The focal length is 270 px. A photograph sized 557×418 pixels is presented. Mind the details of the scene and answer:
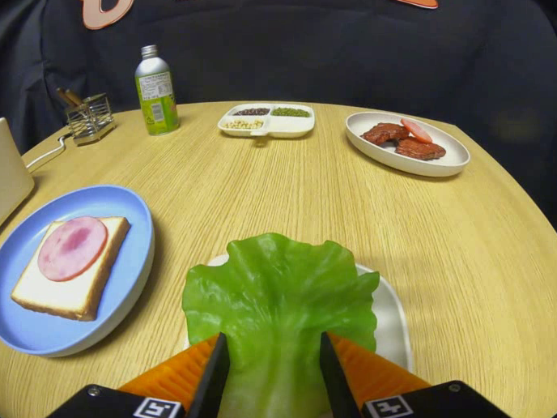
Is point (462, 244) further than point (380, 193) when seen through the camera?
No

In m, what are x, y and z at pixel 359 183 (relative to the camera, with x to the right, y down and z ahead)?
(0.093, -0.035, 0.299)

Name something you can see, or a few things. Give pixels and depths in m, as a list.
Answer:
- green lettuce leaf (277, 309): 0.139 m
- bottle (155, 95): 0.378 m

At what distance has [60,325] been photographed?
131 mm

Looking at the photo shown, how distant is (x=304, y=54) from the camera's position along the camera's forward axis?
1.791ft

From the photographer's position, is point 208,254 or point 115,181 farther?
point 115,181

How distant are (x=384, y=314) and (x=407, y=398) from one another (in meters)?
0.088

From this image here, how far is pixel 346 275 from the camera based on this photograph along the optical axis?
155mm

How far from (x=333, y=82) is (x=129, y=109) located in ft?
2.175

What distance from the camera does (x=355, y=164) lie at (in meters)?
0.340

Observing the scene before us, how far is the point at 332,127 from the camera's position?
45.2cm

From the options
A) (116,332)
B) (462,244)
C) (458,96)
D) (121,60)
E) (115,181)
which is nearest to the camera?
(116,332)

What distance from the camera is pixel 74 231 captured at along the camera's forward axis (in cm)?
19.2

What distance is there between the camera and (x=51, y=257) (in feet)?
0.543

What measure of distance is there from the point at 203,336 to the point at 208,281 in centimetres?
3.9

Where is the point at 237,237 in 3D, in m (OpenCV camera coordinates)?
(-0.035, 0.028, 0.225)

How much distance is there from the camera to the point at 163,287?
7.08 inches

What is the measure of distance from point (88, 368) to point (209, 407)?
0.389 feet
